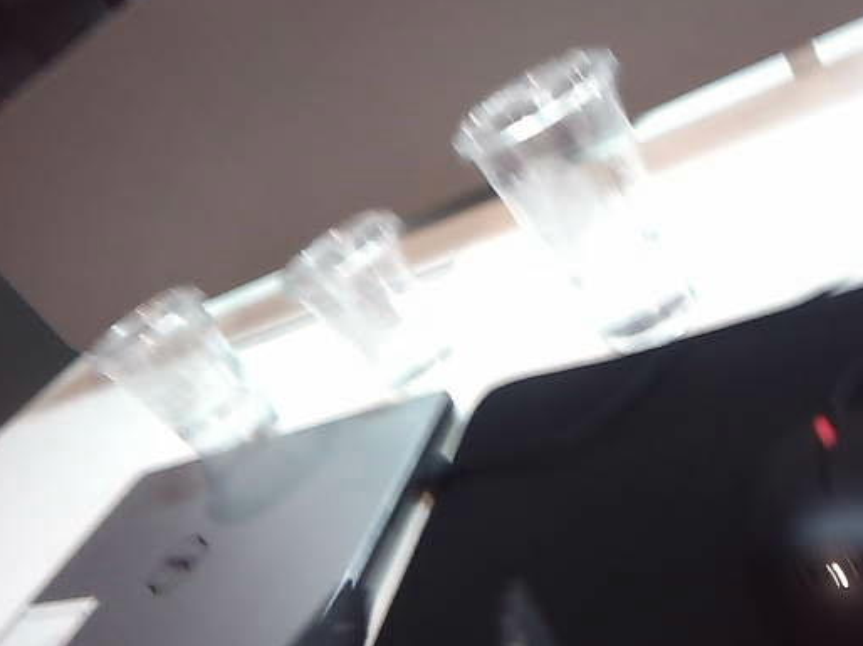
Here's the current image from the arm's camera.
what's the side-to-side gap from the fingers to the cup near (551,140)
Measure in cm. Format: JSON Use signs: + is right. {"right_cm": 2.3}
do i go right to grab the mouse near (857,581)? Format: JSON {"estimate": true}
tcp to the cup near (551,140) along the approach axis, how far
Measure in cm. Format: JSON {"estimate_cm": 29.8}
